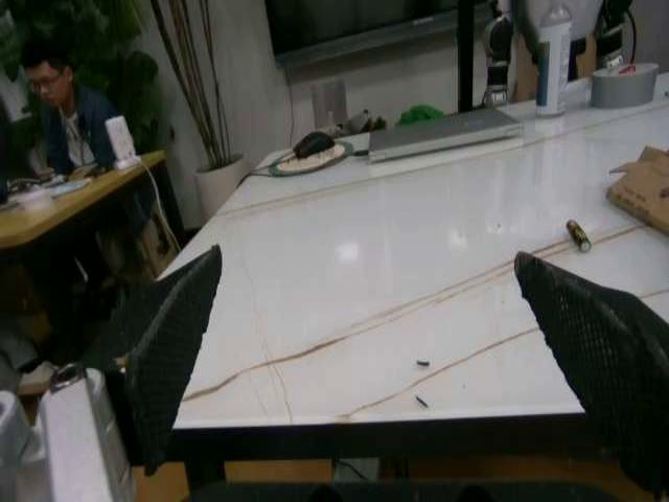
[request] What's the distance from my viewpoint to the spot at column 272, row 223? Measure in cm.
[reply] 57.7
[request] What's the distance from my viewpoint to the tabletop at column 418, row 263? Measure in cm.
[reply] 39.9
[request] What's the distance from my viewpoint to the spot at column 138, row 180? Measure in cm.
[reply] 151.1
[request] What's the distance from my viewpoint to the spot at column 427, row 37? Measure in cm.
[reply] 234.8
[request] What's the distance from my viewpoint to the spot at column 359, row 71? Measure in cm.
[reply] 245.1
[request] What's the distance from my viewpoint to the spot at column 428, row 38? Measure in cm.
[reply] 234.8
